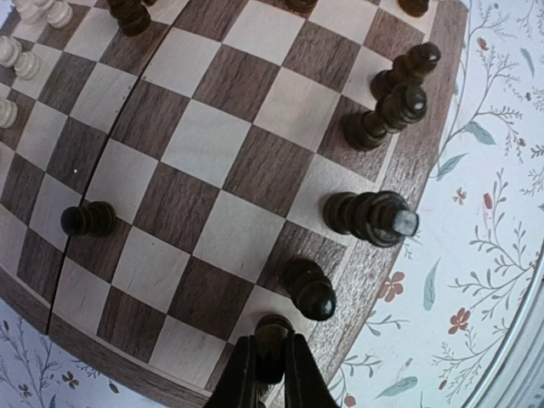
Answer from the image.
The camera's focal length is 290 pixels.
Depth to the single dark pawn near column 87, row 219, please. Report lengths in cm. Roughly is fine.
10 cm
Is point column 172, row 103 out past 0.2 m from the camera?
nope
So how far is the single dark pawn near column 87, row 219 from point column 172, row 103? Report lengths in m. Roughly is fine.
0.06 m
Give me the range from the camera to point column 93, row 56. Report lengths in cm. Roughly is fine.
12 cm
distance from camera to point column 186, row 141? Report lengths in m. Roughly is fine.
0.12 m
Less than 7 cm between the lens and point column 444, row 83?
nope
